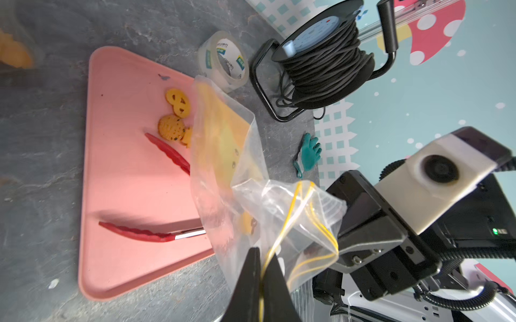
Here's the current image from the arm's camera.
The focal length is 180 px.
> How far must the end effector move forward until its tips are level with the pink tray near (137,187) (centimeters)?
14.9
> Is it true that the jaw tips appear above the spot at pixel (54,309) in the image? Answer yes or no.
Yes.
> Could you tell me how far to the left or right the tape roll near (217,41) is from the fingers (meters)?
0.081 left
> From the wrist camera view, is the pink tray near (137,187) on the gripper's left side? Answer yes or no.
Yes.
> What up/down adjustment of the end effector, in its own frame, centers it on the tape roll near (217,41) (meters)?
0.115 up
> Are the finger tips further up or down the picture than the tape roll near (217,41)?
Down.
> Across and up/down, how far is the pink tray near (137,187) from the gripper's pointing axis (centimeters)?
17.6 left, then 6.6 down
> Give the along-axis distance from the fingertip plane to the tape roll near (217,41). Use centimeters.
34.1
